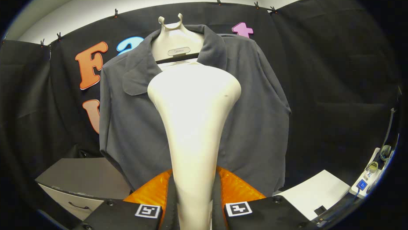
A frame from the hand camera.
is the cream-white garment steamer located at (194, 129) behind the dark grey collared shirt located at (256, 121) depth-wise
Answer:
No.
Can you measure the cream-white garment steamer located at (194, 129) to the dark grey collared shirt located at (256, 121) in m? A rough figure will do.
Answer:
0.25 meters.
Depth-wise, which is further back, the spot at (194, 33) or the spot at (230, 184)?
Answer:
The spot at (194, 33).
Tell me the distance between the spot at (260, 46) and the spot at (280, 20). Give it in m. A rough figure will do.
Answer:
0.46 meters.
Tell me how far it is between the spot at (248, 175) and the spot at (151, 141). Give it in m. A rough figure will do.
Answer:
0.27 meters.
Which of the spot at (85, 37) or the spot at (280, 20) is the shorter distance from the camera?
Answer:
The spot at (85, 37).
